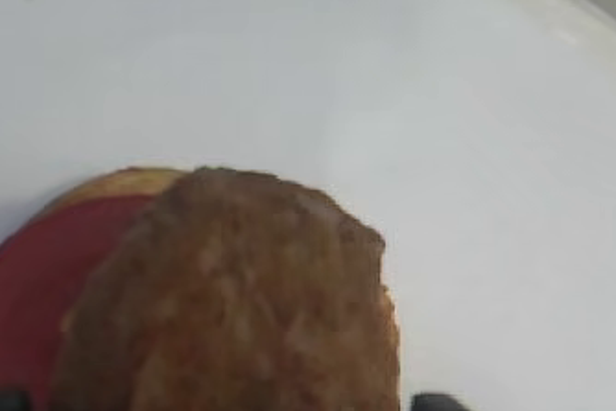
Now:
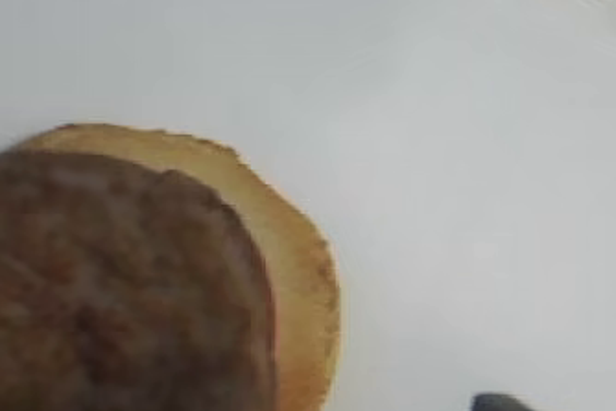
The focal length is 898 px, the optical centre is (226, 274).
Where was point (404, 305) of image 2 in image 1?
[448, 362]
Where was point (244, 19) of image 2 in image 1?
[298, 75]
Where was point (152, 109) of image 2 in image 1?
[205, 159]
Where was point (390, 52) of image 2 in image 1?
[437, 114]
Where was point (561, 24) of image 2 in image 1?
[598, 96]
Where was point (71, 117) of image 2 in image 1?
[125, 163]
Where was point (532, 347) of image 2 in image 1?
[571, 409]
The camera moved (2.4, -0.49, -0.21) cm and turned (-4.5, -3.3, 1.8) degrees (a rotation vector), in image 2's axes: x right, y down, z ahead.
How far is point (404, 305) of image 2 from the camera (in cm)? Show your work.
Match in image 1: (448, 362)
Lens distortion: small
Without the rotation = (448, 362) rotated by (4.5, 3.3, -1.8) degrees = (504, 284)
Parallax in x = 504 - 404 = 100 px
Pixels from centre = 504 - 226 = 278 px
Depth = (focal length * move right - pixels from centre * move ahead) / parallax = (898 * 2.4 - 278 * (-0.21)) / 100 = (2155.2 - (-58.38)) / 100 = 2213.58 / 100 = 22.1 cm
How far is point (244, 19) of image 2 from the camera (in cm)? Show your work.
Match in image 1: (298, 75)
Lens distortion: small
Without the rotation = (298, 75) rotated by (4.5, 3.3, -1.8) degrees = (345, -5)
Parallax in x = 345 - 244 = 101 px
Pixels from centre = 345 - 226 = 119 px
Depth = (focal length * move right - pixels from centre * move ahead) / parallax = (898 * 2.4 - 119 * (-0.21)) / 101 = (2155.2 - (-24.99)) / 101 = 2180.19 / 101 = 21.6 cm
